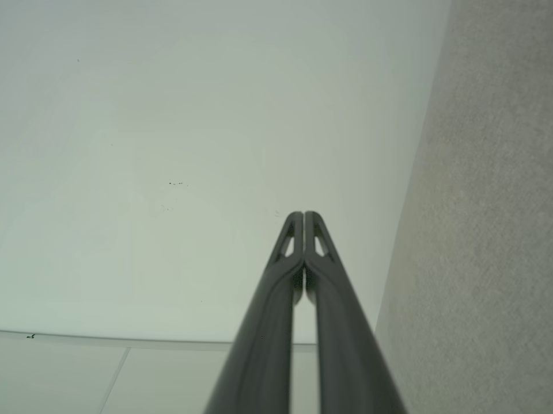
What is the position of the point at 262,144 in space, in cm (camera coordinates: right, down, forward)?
(-3.0, -14.2, 63.3)

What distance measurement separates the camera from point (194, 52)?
54.5 centimetres

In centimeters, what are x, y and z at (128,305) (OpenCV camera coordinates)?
(-50.7, 34.0, 100.2)

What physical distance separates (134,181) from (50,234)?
0.362 m

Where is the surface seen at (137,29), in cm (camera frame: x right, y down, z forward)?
(-26.0, -33.5, 53.5)

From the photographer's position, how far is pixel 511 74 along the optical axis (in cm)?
17.6

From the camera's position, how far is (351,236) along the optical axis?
29.86 inches

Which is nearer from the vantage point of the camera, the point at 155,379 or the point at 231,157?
the point at 231,157

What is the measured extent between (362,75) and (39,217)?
0.917 meters

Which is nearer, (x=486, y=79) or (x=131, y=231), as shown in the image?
(x=486, y=79)

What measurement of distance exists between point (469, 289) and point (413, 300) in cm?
13.7

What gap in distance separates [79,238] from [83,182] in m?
0.202

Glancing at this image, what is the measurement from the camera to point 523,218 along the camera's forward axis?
0.550 ft

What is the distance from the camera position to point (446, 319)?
10.42 inches

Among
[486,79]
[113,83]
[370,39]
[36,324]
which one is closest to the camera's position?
[486,79]

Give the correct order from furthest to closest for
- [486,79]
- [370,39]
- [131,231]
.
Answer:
1. [131,231]
2. [370,39]
3. [486,79]

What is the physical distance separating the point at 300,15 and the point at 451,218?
1.448 feet

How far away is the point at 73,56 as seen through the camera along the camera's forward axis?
0.574 meters

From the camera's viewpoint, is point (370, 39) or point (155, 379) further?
point (155, 379)

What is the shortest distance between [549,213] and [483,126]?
0.093 meters

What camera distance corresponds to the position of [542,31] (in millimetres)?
149

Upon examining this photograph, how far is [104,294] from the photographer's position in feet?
3.258

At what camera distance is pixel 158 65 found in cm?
56.8
